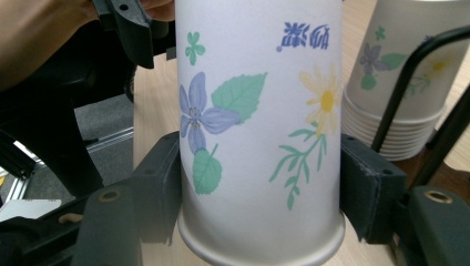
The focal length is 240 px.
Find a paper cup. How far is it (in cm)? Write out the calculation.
Location: (262, 218)
Edge pixels: (180, 133), (339, 131)
Apparent span = √((339 − 180)² + (133 − 131)²) = 159 px
Actual span ≈ 4.3 cm
Distance = focal length × actual span / apparent span = 240 × 4.3 / 159 = 6.5 cm
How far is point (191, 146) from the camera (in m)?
0.065
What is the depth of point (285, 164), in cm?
5.8
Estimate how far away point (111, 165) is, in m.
1.184
